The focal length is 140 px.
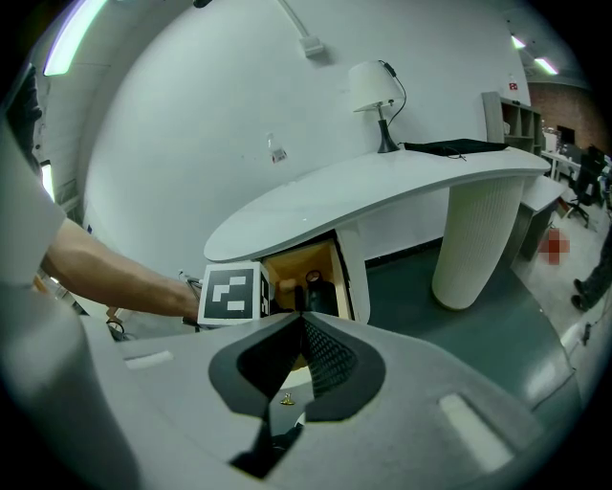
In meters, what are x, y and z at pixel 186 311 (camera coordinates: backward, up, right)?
(-0.163, -0.098, -0.166)

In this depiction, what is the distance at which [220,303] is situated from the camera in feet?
0.41

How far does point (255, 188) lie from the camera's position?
0.71 metres

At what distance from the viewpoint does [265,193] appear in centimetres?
66.8

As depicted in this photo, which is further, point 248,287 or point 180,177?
point 180,177

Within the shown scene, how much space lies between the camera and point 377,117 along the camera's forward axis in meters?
0.49

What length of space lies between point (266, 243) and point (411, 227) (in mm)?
924

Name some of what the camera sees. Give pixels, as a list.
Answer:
- lamp (373, 90)
- ribbed pedestal (472, 239)

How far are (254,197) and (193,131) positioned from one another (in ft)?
1.69

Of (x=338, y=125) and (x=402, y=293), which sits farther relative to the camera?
(x=402, y=293)

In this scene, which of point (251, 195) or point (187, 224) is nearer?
point (251, 195)

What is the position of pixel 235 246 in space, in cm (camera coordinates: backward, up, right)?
(-27.7, -0.7, -13.5)

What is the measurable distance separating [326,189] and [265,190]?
1.577 feet

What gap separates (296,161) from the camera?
638 mm

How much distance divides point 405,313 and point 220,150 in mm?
1306

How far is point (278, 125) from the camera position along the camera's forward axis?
1.803 feet

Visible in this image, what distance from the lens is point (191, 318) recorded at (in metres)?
0.17

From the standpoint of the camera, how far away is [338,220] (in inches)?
8.17
